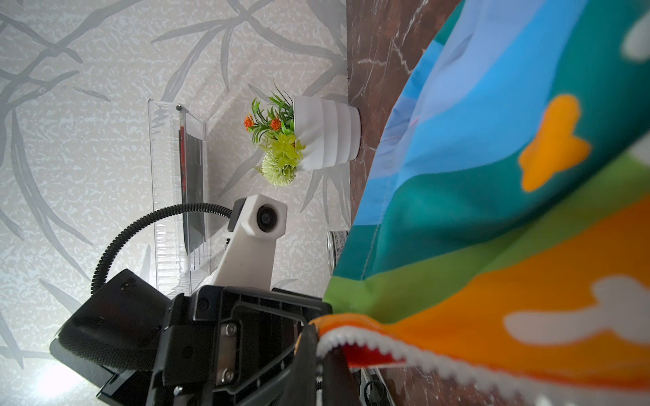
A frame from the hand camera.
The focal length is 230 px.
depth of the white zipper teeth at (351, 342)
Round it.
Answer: about 3 inches
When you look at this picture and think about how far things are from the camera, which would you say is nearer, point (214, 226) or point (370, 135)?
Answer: point (370, 135)
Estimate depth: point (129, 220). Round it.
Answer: about 21 inches
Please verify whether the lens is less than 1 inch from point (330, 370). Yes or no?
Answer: no
